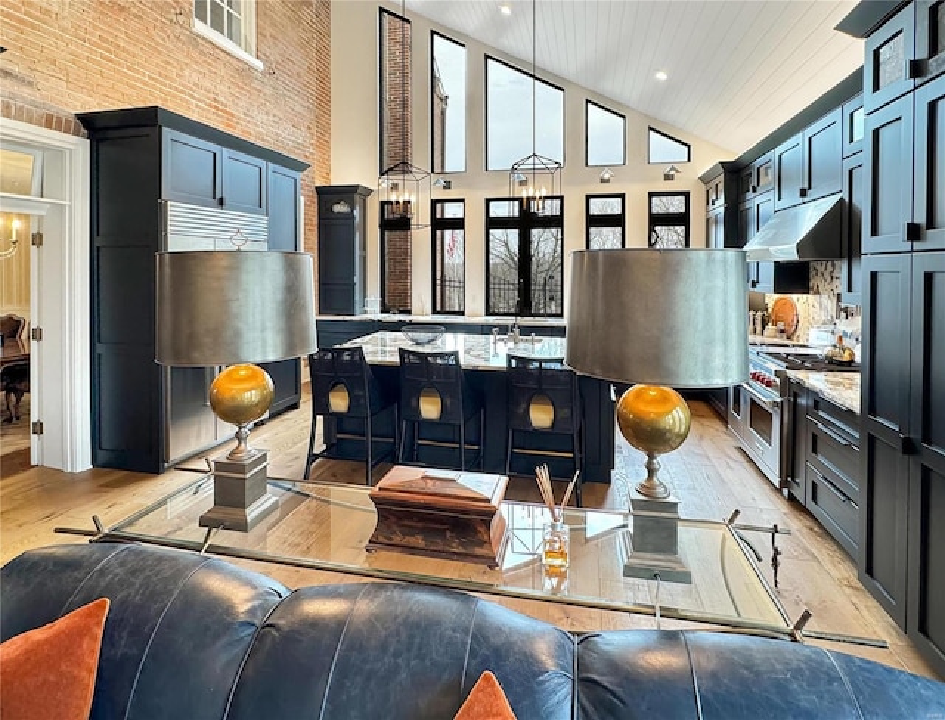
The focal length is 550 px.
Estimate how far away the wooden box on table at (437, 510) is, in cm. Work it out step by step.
Edge pixels: (374, 508), (506, 522)
True size ≈ 36.7 cm
Size in pixels = √((506 - 374)² + (522 - 508)²) = 133 px
Distance from the camera = focal length × true size / size in pixels = 550 × 36.7 / 133 = 151.8 cm
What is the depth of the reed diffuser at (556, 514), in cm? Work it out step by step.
Edge pixels: (576, 471), (565, 570)
True size ≈ 28.2 cm
Size in pixels = √((576 - 565)² + (570 - 471)²) = 100 px
Distance from the camera = focal length × true size / size in pixels = 550 × 28.2 / 100 = 155.1 cm
